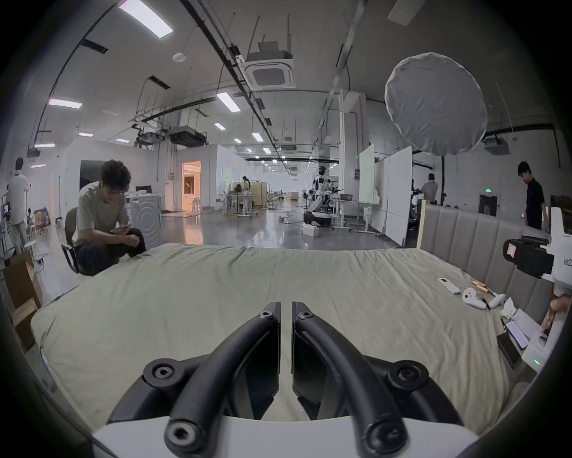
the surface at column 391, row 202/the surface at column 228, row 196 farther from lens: the surface at column 228, row 196
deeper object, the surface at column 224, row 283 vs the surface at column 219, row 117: the surface at column 219, row 117
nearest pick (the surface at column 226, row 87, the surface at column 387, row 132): the surface at column 226, row 87
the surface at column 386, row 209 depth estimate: 10.6 feet
